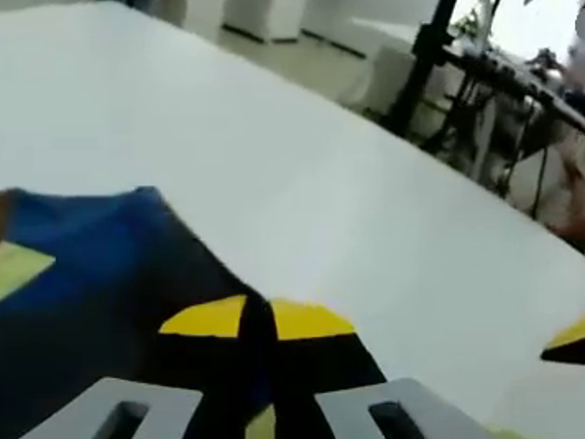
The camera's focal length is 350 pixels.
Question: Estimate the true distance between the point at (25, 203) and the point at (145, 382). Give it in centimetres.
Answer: 18.2 cm

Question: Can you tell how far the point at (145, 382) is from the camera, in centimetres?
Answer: 6.8 cm

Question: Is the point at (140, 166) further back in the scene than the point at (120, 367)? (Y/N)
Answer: Y

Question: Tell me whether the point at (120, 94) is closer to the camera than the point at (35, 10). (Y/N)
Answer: Y

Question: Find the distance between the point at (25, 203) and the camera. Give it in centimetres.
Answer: 17.8 cm

